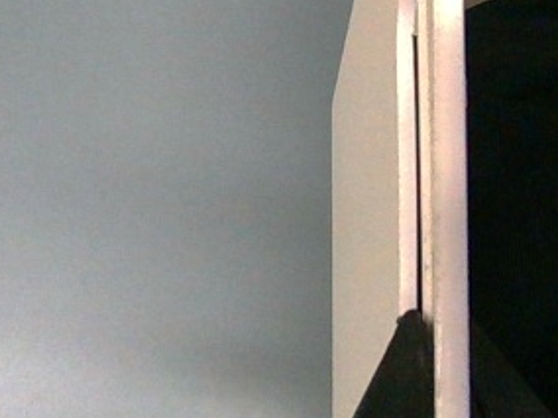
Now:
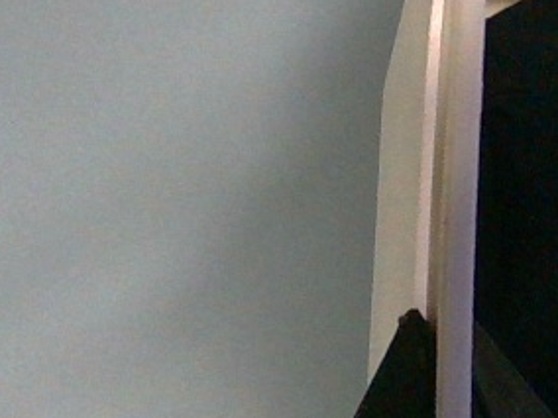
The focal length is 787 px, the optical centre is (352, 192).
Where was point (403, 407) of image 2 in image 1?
on the gripper
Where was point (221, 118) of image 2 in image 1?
[138, 214]
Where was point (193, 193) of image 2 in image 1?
[115, 279]
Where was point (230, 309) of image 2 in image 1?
[149, 378]
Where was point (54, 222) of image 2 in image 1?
out of view
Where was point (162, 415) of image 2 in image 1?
out of view
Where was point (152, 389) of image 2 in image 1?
out of view
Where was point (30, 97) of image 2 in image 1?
out of view
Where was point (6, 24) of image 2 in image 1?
out of view
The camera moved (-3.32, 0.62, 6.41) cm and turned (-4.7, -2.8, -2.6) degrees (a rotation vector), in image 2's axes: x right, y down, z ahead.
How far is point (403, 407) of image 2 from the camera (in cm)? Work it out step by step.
Same point in image 1: it moves with the camera, so can't triangulate
Depth by eye ≈ 7.7 cm
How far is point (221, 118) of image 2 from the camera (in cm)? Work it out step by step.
Same point in image 1: (138, 214)
Lens distortion: small
Corrected for the turn = (138, 214) rotated by (4.7, 2.8, 2.6) degrees = (179, 141)
Parallax in x = 179 − 221 = -42 px
Pixels from centre = 179 − 352 = -173 px
Depth = (focal length × move right − pixels from centre × move ahead) / parallax = (787 × (-3.32) − (-173) × 6.41) / (-42) = (-2612.84 − (-1108.93)) / (-42) = -1503.91 / (-42) = 35.8 cm
